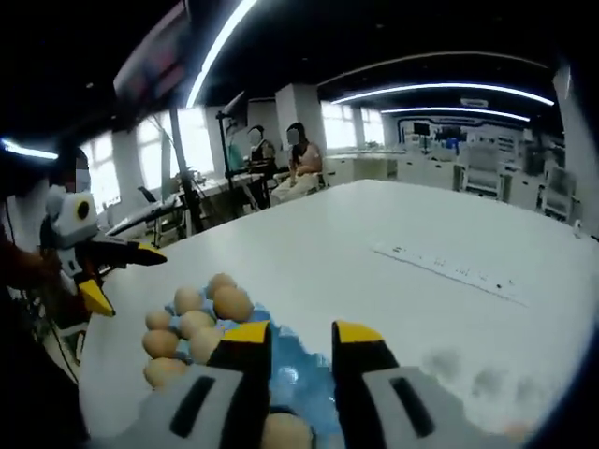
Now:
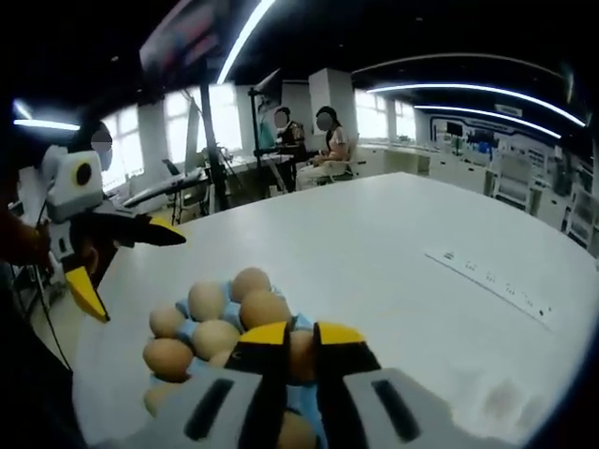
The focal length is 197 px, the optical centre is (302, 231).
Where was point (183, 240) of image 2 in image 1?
[165, 260]
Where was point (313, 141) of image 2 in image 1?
[282, 158]
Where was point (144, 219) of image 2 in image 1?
[133, 245]
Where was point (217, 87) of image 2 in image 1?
[187, 111]
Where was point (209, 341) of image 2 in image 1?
[190, 324]
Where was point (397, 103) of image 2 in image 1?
[363, 110]
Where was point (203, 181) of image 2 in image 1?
[179, 207]
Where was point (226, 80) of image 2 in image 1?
[195, 104]
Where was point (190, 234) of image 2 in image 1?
[170, 255]
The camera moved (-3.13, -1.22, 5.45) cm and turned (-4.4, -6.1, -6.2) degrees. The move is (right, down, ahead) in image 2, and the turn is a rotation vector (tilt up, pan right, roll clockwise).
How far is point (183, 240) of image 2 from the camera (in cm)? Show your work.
Match in image 1: (165, 260)
Lens distortion: too large to triangulate
Depth by eye ≈ 19.0 cm
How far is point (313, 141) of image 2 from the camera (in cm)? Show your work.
Match in image 1: (282, 158)
Lens distortion: too large to triangulate
Depth by eye ≈ 421.0 cm
